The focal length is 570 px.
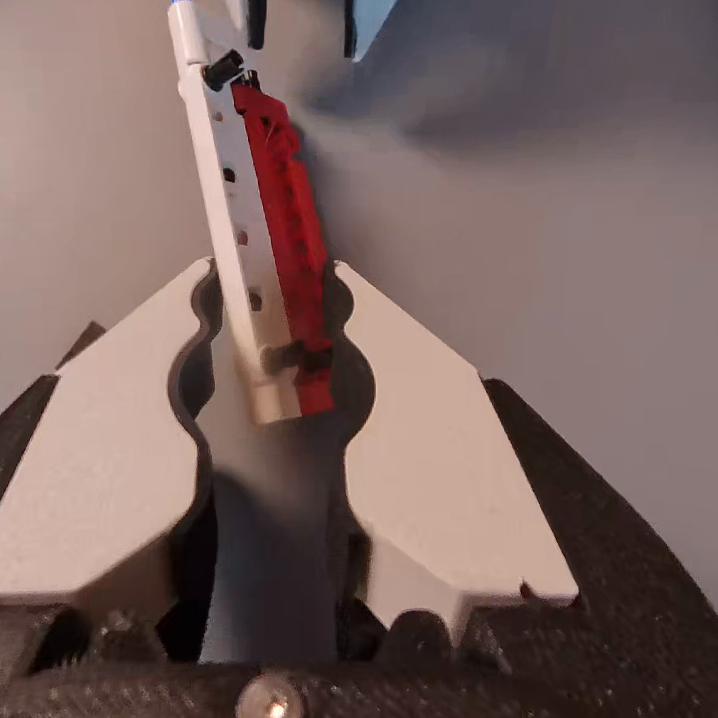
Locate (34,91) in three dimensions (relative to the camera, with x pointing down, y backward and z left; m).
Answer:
(-0.080, -0.152, 0.097)

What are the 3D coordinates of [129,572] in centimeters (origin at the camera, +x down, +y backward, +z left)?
(2.4, -6.4, 2.7)

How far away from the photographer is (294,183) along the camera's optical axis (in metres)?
0.150

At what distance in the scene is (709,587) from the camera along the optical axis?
0.176 metres

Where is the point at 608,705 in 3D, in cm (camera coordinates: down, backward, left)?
(3.2, -6.1, -2.3)

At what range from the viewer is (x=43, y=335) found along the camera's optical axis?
146mm

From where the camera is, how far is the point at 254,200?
0.439 feet

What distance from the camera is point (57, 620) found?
0.059m

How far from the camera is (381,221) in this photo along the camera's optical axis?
0.555 ft

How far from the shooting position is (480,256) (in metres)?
0.174

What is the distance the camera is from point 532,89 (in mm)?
183

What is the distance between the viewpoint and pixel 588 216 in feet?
0.597
